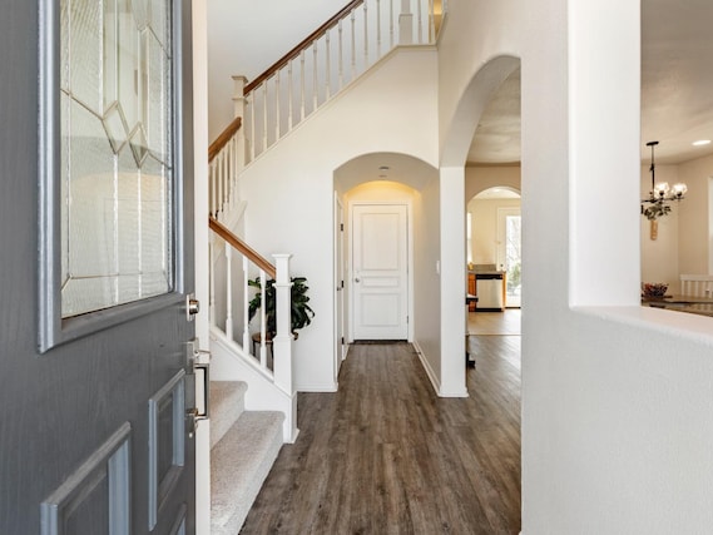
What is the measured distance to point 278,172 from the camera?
12.9ft

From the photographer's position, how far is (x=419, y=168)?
4259mm

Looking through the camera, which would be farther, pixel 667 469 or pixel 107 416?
pixel 667 469

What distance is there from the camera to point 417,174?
4.53 metres

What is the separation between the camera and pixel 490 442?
2750 millimetres

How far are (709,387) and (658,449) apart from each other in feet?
0.67

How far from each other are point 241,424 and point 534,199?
2.08m

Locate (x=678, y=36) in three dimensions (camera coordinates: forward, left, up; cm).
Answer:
(275, -213, 153)

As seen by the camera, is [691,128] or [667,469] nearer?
[667,469]

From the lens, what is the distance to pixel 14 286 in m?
0.40

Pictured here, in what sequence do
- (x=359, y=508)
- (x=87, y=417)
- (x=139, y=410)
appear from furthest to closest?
(x=359, y=508) → (x=139, y=410) → (x=87, y=417)

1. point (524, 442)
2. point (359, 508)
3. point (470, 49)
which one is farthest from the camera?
point (470, 49)

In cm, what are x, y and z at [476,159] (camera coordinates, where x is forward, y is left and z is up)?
(598, -173, 155)

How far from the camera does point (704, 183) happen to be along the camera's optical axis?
5813 millimetres

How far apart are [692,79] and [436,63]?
209 cm

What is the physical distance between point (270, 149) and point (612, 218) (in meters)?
3.27

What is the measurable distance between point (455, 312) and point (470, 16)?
7.48 feet

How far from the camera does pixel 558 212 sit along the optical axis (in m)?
1.29

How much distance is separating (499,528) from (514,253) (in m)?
8.94

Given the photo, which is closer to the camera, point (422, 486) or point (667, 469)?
point (667, 469)

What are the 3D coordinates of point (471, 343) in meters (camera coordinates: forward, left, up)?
(6.04, -1.67, -1.11)

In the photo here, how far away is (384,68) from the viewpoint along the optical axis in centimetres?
384

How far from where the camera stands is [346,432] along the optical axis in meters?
2.92
